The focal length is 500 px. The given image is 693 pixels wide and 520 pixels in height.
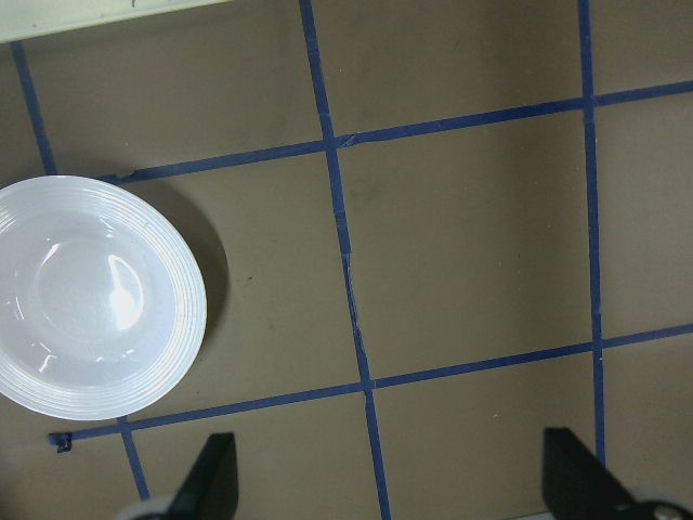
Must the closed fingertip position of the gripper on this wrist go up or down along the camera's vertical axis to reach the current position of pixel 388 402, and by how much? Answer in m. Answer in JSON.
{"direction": "down", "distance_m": 0.087}

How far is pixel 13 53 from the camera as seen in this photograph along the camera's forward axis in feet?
1.376

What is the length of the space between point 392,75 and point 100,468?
0.482 meters

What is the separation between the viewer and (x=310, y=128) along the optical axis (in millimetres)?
447

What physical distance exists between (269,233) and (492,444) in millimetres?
321

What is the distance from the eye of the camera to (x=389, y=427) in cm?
52.0

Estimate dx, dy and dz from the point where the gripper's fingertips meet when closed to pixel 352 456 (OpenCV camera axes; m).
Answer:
(-0.008, 0.148, 0.366)

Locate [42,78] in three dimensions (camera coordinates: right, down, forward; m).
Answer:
(-0.260, -0.154, 0.426)

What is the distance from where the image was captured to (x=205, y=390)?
0.500m

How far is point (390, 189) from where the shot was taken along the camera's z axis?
1.521 feet

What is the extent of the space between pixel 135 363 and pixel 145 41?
11.23 inches

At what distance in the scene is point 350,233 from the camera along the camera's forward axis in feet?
1.545

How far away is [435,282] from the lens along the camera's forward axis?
1.597 ft

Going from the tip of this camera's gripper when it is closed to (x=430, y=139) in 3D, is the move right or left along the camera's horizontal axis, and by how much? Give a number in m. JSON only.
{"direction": "right", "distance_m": 0.062}

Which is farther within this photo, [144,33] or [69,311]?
[69,311]

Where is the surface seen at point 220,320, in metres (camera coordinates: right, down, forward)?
(-0.123, 0.058, 0.484)

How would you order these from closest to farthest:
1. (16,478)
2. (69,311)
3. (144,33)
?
(144,33), (69,311), (16,478)

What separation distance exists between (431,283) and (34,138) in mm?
380

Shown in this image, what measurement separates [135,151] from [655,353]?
0.545 metres

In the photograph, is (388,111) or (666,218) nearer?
(388,111)

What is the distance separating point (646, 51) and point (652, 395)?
1.129 ft

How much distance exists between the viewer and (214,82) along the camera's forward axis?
0.434 m

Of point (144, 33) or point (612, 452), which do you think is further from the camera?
point (612, 452)

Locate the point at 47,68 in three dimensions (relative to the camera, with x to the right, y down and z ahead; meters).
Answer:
(-0.255, -0.162, 0.424)

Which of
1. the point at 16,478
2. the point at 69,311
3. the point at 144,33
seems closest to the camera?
the point at 144,33

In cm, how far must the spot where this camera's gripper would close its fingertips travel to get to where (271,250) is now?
32.9

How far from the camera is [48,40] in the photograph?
41.9cm
